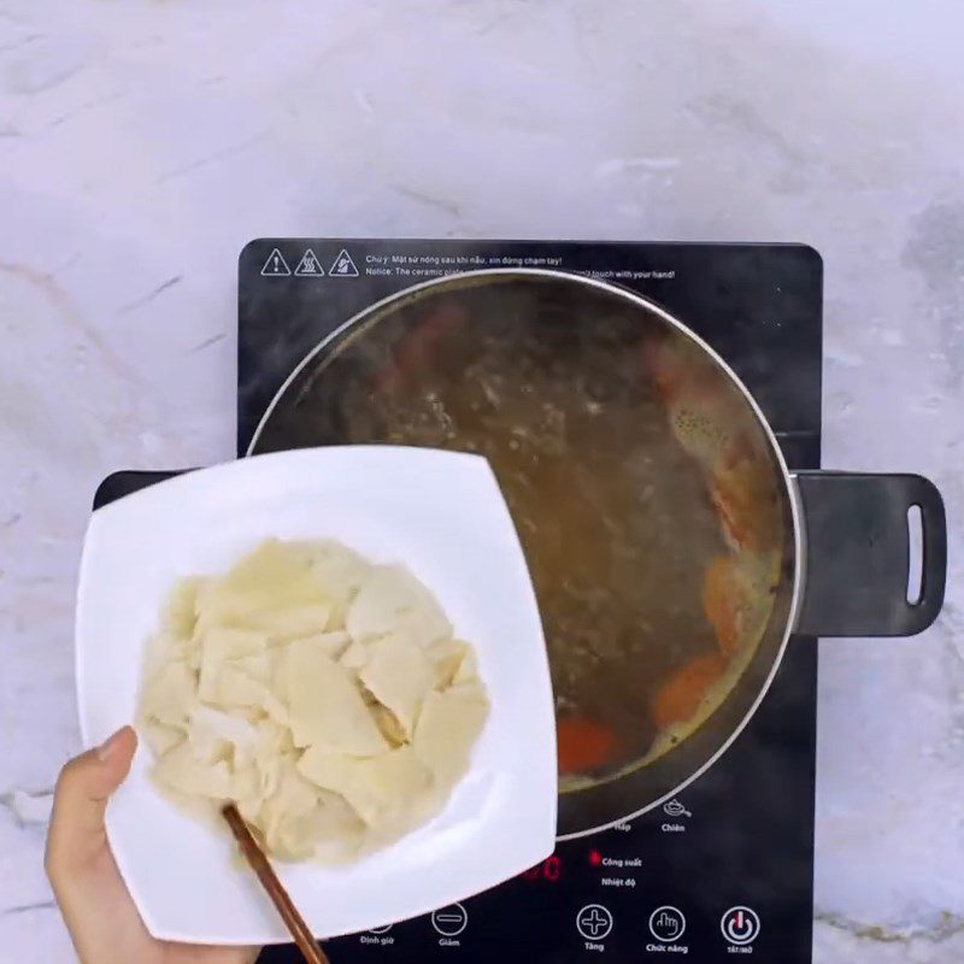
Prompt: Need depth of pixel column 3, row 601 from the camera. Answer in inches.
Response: I'd say 30.9 inches.

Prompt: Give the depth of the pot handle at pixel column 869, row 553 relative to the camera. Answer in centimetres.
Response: Estimated at 72.0 centimetres.

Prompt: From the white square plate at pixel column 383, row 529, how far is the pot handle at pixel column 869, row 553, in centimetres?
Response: I'd say 20.7 centimetres.

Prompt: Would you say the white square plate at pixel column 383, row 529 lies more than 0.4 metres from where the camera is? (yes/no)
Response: yes

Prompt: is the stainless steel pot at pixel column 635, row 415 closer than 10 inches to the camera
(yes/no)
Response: no

